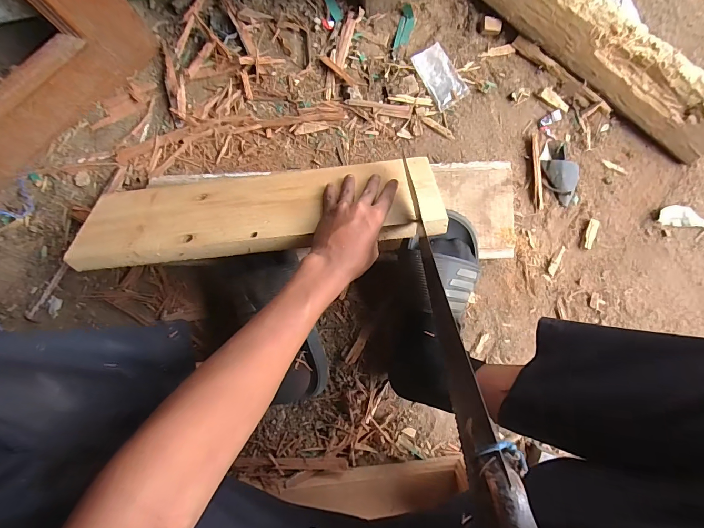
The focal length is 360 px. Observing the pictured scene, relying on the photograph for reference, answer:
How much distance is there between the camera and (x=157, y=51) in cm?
62.2

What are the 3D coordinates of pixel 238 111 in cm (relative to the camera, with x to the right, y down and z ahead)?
(-19.0, -25.5, 60.6)

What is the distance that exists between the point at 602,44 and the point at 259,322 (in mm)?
632

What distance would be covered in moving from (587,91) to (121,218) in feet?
2.332

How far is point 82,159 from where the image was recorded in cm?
60.3

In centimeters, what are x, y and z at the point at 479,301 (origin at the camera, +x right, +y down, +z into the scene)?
(20.0, 5.8, 56.9)

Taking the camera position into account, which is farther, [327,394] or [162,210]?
[327,394]

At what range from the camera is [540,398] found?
1.216 ft

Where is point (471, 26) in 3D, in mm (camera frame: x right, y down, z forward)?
(198, -394, 602)

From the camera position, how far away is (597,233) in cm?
56.5

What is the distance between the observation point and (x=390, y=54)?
60.8 cm

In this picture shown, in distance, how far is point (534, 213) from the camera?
1.886 feet

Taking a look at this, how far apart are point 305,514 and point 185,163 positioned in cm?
53.3

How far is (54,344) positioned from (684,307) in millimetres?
792

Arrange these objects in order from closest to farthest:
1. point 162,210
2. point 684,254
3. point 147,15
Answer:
point 162,210 → point 684,254 → point 147,15

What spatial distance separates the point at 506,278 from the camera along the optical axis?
568mm

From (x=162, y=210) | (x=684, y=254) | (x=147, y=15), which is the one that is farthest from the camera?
(x=147, y=15)

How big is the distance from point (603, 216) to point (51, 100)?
2.867ft

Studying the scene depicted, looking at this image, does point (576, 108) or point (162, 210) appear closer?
point (162, 210)

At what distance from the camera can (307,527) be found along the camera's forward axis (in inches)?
12.14

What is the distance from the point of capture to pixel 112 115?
61.1cm

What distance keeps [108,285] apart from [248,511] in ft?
1.519

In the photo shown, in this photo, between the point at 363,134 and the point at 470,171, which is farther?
the point at 363,134
